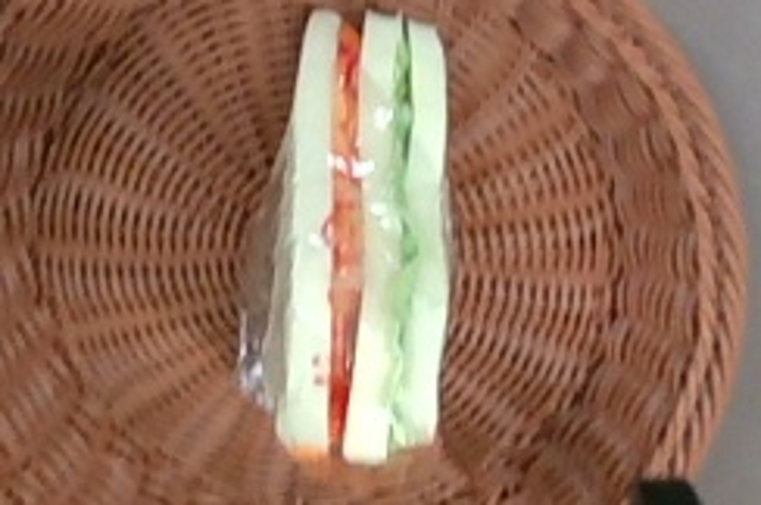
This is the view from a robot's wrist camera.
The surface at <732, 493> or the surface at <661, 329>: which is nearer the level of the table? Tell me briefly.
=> It's the surface at <732, 493>.
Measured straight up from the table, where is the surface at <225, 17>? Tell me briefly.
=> It's 15 mm up.
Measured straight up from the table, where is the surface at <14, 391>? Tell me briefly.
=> It's 29 mm up.
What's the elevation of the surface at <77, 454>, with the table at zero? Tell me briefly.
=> It's 25 mm up.
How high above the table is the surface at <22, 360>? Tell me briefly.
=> It's 22 mm up.
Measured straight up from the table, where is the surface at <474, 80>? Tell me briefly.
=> It's 17 mm up.
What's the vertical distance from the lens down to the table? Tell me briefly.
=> The camera is at 440 mm.
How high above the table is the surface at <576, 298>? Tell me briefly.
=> It's 15 mm up.
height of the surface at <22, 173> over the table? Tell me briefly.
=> It's 15 mm up.
